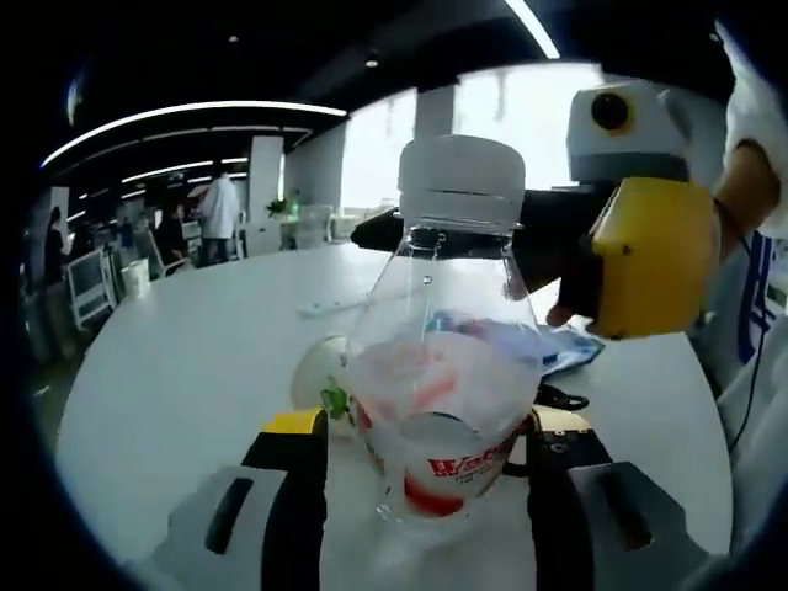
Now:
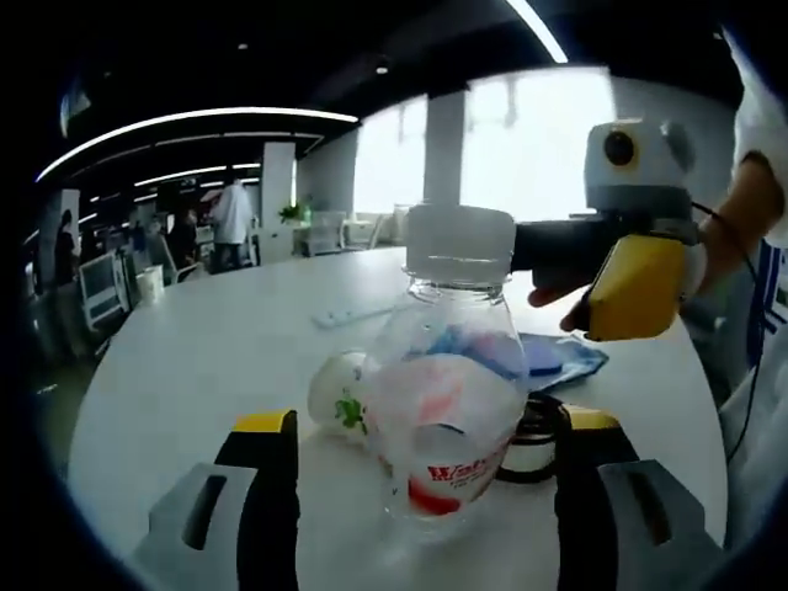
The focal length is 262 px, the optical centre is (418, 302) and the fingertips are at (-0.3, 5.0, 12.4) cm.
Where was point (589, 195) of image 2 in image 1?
[574, 165]
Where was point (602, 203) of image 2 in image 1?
[591, 174]
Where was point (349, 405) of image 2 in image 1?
[334, 395]
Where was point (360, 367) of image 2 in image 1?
[345, 354]
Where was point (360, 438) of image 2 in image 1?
[347, 431]
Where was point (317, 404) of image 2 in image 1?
[300, 395]
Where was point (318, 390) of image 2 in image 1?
[301, 380]
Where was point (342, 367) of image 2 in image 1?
[327, 354]
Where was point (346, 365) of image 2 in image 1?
[331, 351]
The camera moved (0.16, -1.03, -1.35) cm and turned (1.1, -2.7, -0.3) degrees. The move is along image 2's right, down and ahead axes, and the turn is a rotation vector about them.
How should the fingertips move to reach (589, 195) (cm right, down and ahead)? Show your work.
Same point in image 1: (574, 165)
Lens distortion: too large to triangulate
Depth ~ 14.2 cm
Right of the camera ~ 11.9 cm
Down from the camera ~ -7.4 cm
From the fingertips = (right, down, depth) - fingertips = (11.9, -7.4, 14.2) - (-0.3, 5.0, 12.4) = (12.2, -12.4, 1.8) cm
If I closed now, would that point be between the fingertips? no
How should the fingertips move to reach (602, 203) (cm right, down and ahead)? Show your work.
Same point in image 1: (591, 174)
Lens distortion: too large to triangulate
Depth ~ 13.3 cm
Right of the camera ~ 12.3 cm
Down from the camera ~ -6.5 cm
From the fingertips = (right, down, depth) - fingertips = (12.3, -6.5, 13.3) - (-0.3, 5.0, 12.4) = (12.6, -11.5, 0.9) cm
If I closed now, would that point be between the fingertips? no
